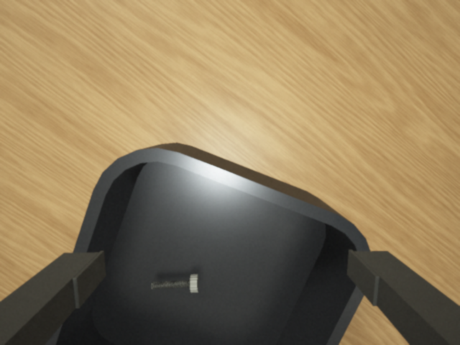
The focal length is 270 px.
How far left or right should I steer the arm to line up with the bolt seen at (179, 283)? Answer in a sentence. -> The side offset from the fingertips to the bolt seen at (179, 283) works out to 4.0 cm to the left.
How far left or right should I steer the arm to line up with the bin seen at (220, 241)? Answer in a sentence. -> The side offset from the fingertips to the bin seen at (220, 241) works out to 0.6 cm to the left.
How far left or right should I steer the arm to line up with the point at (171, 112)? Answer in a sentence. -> The side offset from the fingertips to the point at (171, 112) works out to 4.4 cm to the left.
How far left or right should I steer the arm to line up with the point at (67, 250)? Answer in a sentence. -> The side offset from the fingertips to the point at (67, 250) works out to 13.8 cm to the left.
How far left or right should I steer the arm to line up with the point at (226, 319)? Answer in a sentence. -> The side offset from the fingertips to the point at (226, 319) works out to 0.1 cm to the left.
